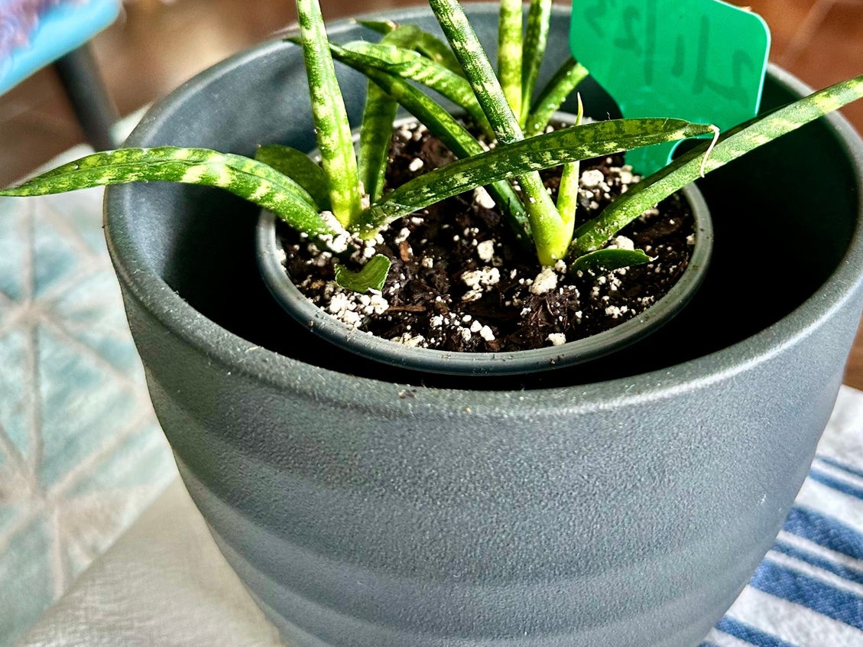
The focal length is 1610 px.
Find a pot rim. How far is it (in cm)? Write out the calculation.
Pixel: (479, 401)
Edge pixels: (121, 279), (849, 296)
Span in the image = √((849 - 121)² + (296 - 279)²) = 728 px
True span ≈ 15.3 cm
Depth = focal length · true span / span in the image = 1610 · 15.3 / 728 = 33.8 cm
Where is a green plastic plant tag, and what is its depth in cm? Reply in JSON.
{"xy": [666, 48], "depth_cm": 42.2}
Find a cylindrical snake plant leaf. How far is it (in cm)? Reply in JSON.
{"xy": [751, 142], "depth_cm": 37.0}
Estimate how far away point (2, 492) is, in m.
0.558
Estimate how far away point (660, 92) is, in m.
0.433
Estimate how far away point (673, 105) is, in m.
0.431
